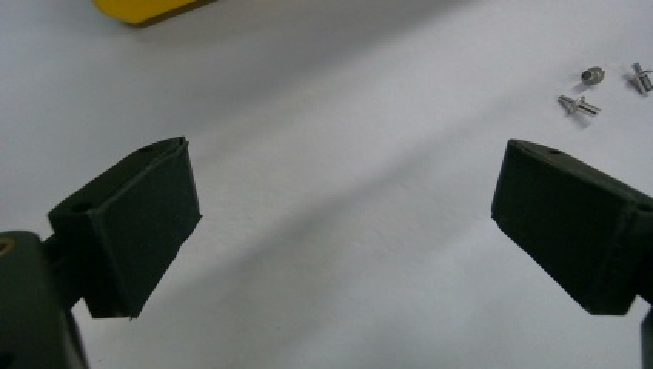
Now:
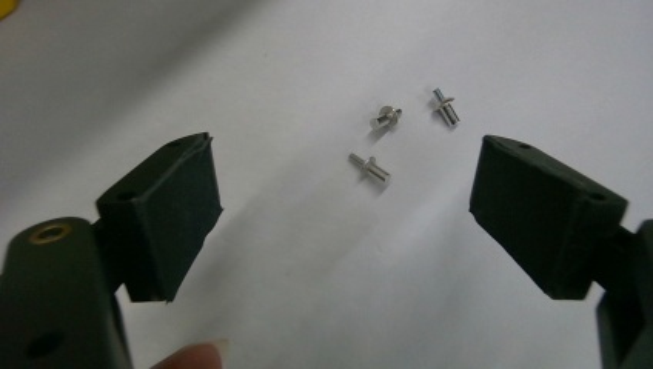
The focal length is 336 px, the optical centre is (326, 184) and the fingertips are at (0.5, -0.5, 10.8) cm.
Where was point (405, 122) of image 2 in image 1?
[604, 84]
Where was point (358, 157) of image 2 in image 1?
[568, 98]
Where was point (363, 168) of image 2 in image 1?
[573, 105]
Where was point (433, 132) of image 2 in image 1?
[627, 97]
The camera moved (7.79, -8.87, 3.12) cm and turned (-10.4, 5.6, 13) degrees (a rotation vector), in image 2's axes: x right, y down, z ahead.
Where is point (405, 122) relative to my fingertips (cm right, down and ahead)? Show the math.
In image 1: (604, 84)
Lens distortion: small
Corrected for the turn = (604, 84) rotated by (10.4, -5.6, -13) degrees = (538, -36)
Shift in y = -36 − 122 = -158 px
Pixels from centre = -36 − 184 = -220 px
Depth = (focal length × move down − pixels from centre × move ahead) ÷ shift = (336 × (-8.87) − (-220) × 3.12) ÷ (-158) = (-2980.32 − (-686.4)) ÷ (-158) = -2293.92 ÷ (-158) = 14.5 cm
Right of the camera = (x − centre x) × depth ÷ focal length = (405 − 326) × 14.5 ÷ 336 = 3.4 cm
Down from the camera = (y − centre y) × depth ÷ focal length = (122 − 184) × 14.5 ÷ 336 = -2.7 cm
Offset = (right, down, depth) − fingertips = (3.4, -2.7, 14.5) − (0.5, -0.5, 10.8) = (2.9, -2.2, 3.7) cm
If I closed now, would that point be between the fingertips? no
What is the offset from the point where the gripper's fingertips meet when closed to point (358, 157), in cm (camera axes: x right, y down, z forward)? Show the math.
In image 1: (568, 98)
Lens distortion: small
Corrected for the turn = (568, 98) rotated by (10.4, -5.6, -13) degrees = (506, -14)
Shift in y = -14 − 157 = -171 px
Pixels from centre = -14 − 184 = -198 px
Depth = (focal length × move down − pixels from centre × move ahead) ÷ shift = (336 × (-8.87) − (-198) × 3.12) ÷ (-171) = (-2980.32 − (-617.76)) ÷ (-171) = -2362.56 ÷ (-171) = 13.8 cm
Right of the camera = (x − centre x) × depth ÷ focal length = (358 − 326) × 13.8 ÷ 336 = 1.3 cm
Down from the camera = (y − centre y) × depth ÷ focal length = (157 − 184) × 13.8 ÷ 336 = -1.1 cm
Offset = (right, down, depth) − fingertips = (1.3, -1.1, 13.8) − (0.5, -0.5, 10.8) = (0.8, -0.6, 3.0) cm
If I closed now, would that point be between the fingertips? no
